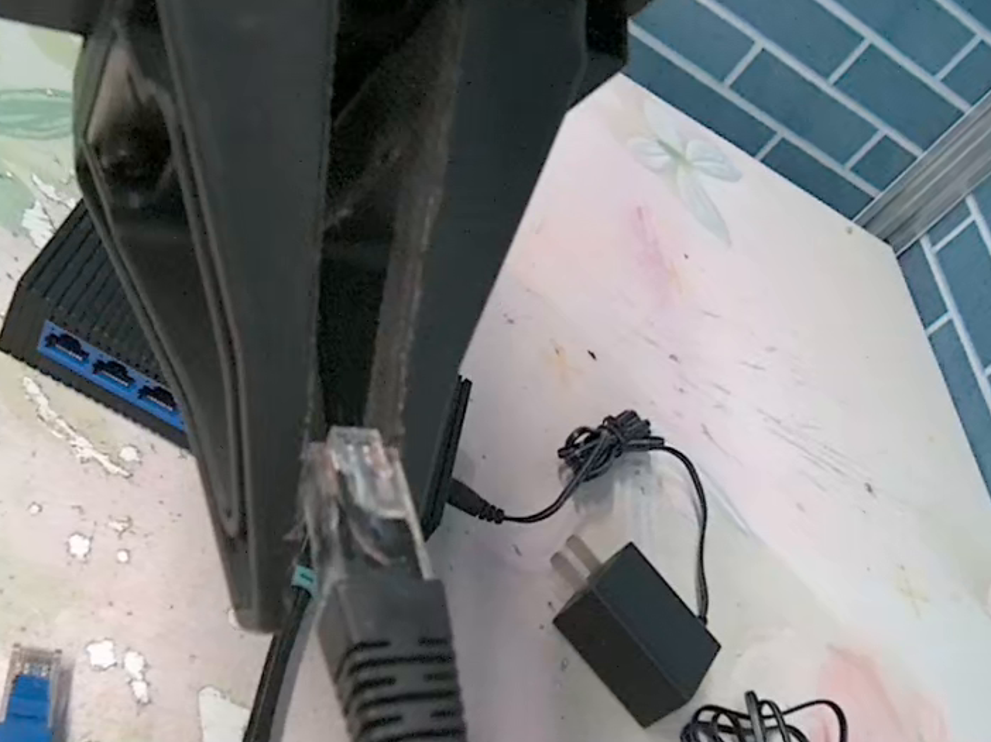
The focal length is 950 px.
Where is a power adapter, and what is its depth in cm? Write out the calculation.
Location: (628, 621)
Endpoints: (561, 550), (692, 694)
Apparent size = sqrt((692 - 561)**2 + (694 - 550)**2) = 195 px
True size ~ 7.0 cm
Depth = focal length * true size / apparent size = 950 * 7.0 / 195 = 34.1 cm
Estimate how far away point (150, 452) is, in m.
0.293
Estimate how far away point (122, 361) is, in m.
0.277
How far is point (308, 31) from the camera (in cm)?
10.8
